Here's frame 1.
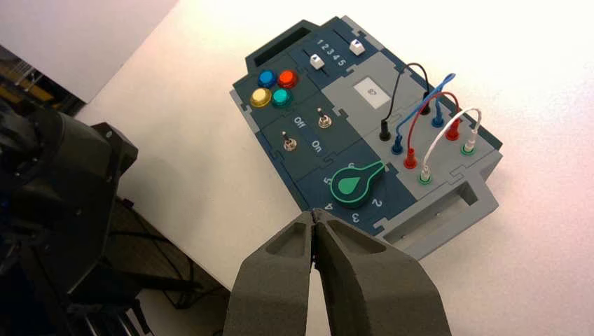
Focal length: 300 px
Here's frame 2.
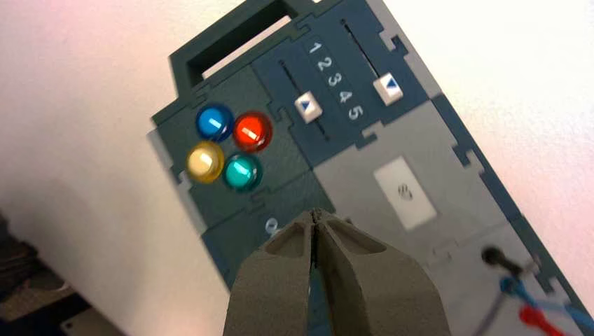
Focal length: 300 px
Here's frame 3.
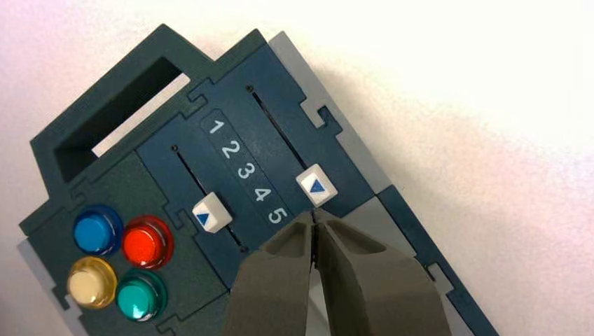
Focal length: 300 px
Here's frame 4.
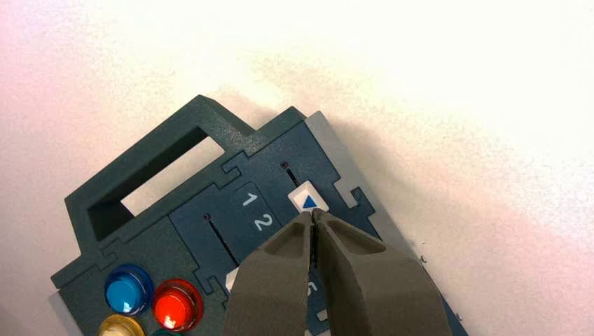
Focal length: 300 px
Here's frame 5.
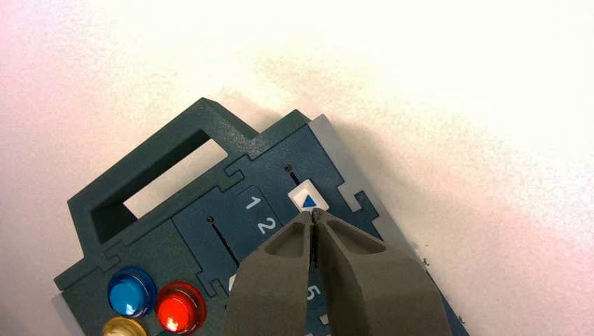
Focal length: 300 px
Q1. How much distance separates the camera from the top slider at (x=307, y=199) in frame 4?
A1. 15.9 cm

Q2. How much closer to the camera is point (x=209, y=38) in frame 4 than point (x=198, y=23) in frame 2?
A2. 8.7 cm

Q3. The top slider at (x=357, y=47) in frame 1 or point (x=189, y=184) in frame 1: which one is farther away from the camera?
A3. point (x=189, y=184) in frame 1

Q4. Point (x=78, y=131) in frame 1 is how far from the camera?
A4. 38.5 cm

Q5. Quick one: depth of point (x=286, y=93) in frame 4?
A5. 25.1 cm

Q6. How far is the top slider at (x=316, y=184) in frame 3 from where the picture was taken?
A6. 14.5 cm

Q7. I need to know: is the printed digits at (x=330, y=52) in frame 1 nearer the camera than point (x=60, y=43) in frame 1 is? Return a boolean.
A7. true

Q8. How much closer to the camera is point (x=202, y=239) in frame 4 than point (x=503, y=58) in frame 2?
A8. 10.7 cm

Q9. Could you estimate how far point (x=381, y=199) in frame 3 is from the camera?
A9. 15.6 cm

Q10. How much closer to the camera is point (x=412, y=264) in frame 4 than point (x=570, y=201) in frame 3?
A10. 13.6 cm

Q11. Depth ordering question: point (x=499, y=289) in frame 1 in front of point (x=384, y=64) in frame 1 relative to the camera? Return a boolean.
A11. true

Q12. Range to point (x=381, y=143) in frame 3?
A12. 23.8 cm

